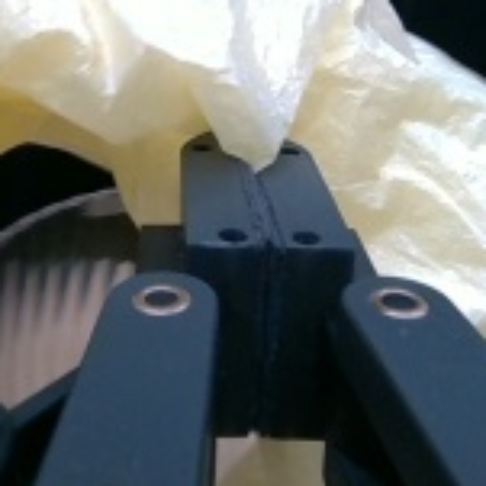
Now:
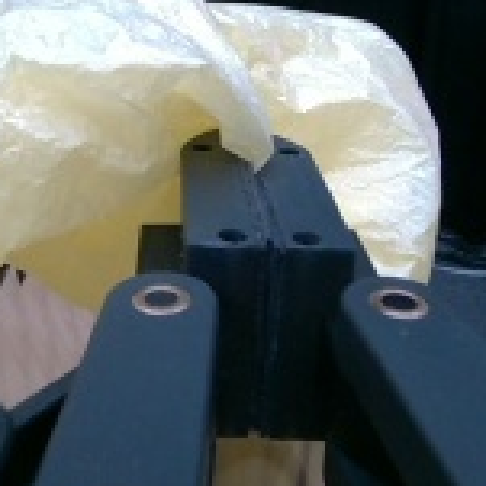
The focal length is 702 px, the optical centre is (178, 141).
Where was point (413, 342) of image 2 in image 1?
on the gripper
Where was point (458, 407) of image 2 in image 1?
on the gripper
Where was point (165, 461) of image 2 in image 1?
on the gripper
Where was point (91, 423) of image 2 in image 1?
on the gripper
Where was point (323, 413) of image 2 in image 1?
on the gripper
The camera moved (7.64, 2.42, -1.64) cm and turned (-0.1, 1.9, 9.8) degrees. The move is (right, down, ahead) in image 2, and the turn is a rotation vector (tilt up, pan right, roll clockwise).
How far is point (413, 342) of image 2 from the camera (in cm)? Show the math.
In image 1: it moves with the camera, so can't triangulate
Estimated depth ≈ 6.7 cm
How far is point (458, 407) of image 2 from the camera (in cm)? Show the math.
In image 1: it moves with the camera, so can't triangulate
Estimated depth ≈ 5.7 cm
